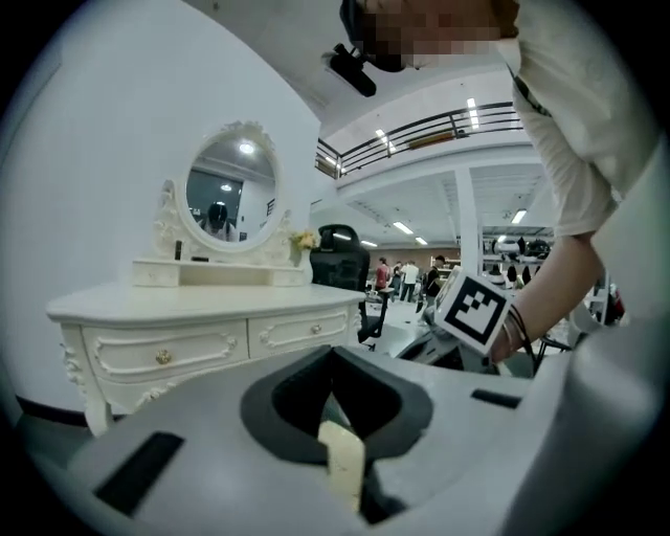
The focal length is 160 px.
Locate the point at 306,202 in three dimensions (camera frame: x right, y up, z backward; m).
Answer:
(-0.179, 0.407, -0.940)

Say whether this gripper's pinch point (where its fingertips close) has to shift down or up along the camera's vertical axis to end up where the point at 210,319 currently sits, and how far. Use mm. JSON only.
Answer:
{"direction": "down", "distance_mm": 60}

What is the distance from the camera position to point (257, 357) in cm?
37.1

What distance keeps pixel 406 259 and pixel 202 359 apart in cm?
631.4

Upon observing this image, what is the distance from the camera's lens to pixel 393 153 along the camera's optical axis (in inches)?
105.84

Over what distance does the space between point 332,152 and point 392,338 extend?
416.9 cm

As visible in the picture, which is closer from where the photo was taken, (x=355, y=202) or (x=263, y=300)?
(x=263, y=300)

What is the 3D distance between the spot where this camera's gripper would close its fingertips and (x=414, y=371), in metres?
0.053

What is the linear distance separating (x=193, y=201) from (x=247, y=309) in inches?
23.00

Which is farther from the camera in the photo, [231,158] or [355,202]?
[355,202]

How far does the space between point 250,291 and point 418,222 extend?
5095 millimetres

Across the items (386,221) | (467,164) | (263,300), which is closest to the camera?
(263,300)

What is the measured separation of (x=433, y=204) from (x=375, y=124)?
8.343 feet

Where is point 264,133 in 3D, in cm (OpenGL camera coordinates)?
(-38.1, 72.6, -66.1)

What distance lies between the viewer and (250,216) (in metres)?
0.726

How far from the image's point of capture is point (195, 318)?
9.95 inches

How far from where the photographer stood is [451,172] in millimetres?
1830

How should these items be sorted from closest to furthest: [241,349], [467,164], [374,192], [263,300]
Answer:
1. [241,349]
2. [263,300]
3. [467,164]
4. [374,192]

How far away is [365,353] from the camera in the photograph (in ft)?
0.306

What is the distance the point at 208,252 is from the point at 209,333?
1.409 feet

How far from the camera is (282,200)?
81.0cm

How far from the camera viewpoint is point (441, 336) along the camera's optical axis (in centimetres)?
15.1

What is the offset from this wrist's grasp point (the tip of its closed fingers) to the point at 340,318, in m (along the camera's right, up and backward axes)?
(0.014, -0.135, -0.451)

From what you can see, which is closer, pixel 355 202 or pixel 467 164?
pixel 467 164

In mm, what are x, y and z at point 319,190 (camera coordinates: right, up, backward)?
(-317, 1651, -3160)

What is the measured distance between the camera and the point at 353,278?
37.22 inches

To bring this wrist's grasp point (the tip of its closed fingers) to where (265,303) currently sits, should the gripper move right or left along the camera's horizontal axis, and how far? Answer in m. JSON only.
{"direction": "left", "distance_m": 0.196}
